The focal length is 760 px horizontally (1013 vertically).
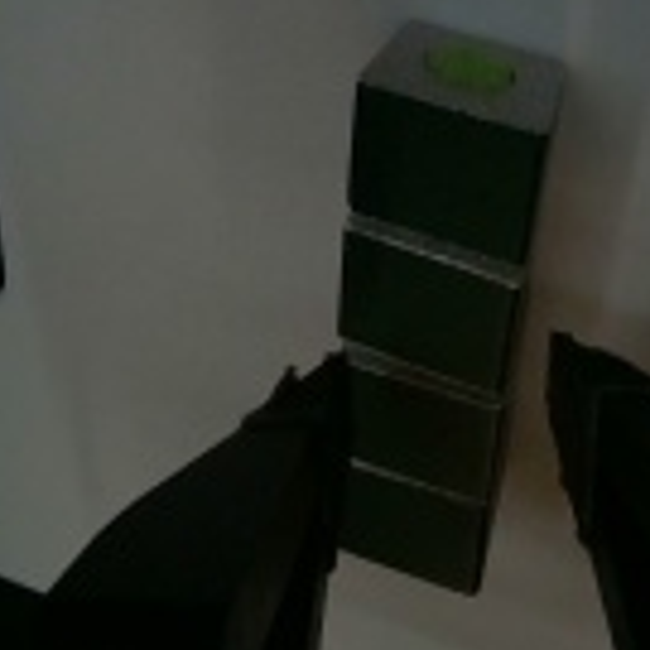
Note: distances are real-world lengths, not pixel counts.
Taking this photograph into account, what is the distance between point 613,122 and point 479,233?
0.150ft

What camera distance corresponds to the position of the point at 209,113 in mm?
200

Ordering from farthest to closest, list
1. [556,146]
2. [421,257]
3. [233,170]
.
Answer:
[233,170] → [556,146] → [421,257]

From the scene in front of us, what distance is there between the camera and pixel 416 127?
0.14 metres

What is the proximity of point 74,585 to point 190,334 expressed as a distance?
0.501 ft

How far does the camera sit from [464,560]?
0.17m

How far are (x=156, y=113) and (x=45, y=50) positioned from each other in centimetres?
3.4

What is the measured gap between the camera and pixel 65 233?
23.5cm

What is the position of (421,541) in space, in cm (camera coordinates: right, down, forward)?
(2.2, 3.7, 17.1)

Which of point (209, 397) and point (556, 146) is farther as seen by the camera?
point (209, 397)

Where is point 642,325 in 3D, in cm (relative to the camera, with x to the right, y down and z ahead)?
(7.7, 0.0, 17.6)

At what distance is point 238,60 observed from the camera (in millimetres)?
191

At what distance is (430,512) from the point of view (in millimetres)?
167

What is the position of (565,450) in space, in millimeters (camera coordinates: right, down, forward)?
(44, 17, 133)

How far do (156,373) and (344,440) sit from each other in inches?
4.57

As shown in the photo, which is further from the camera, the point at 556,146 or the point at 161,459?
the point at 161,459

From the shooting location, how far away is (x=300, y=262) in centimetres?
20.7

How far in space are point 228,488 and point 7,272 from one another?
0.586ft

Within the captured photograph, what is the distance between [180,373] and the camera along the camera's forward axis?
0.24 meters

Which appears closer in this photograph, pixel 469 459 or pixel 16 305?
pixel 469 459

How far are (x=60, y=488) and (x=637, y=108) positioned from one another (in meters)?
0.22

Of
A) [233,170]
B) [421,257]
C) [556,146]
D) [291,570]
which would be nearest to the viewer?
[291,570]

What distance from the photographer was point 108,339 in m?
0.24
